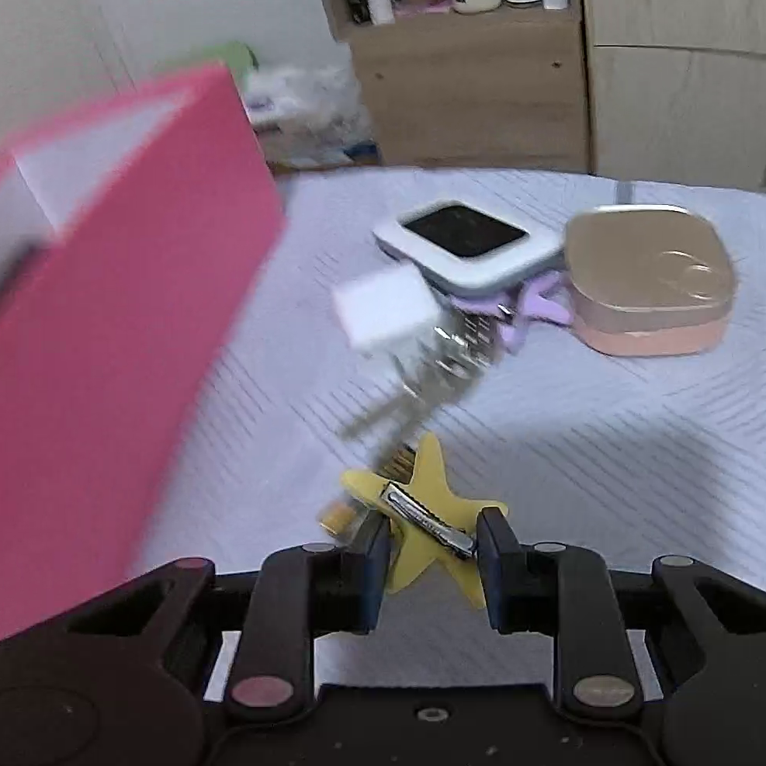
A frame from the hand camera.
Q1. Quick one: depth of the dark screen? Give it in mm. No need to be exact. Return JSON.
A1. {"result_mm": 258}

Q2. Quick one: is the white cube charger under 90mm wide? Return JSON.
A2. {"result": true}

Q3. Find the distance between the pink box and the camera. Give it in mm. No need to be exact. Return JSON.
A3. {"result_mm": 189}

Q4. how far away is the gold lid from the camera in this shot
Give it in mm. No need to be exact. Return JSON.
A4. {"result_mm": 210}

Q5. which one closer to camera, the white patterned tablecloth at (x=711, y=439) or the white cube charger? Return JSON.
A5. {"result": "white patterned tablecloth"}

